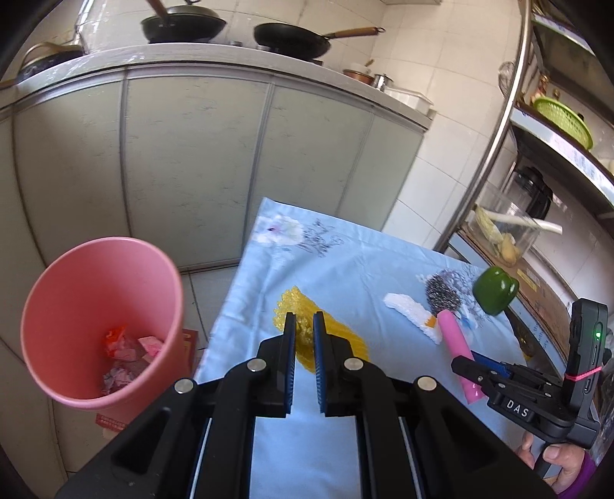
> Could you check which is nearer to the camera, the spot at <323, 440> or the spot at <418, 297>?
1) the spot at <323, 440> 2) the spot at <418, 297>
1
> the depth at the spot at <359, 318>?
1) 0.539 meters 2) 0.138 meters 3) 0.272 meters 4) 0.070 meters
3
> the depth at the spot at <469, 98>?
1) 0.644 meters 2) 1.085 meters 3) 1.829 meters
1
> Compute the depth of the spot at <294, 240> in camera coordinates.
1) 0.746 meters 2) 0.344 meters
2
> How far does the spot at <456, 99> lie from the point of view of this shot?
1) 0.701 meters 2) 0.397 meters 3) 0.225 meters 4) 1.238 meters
1
> How far is the spot at <469, 98> from the spot at <418, 297>?
1) 1.832 meters 2) 0.973 meters
2
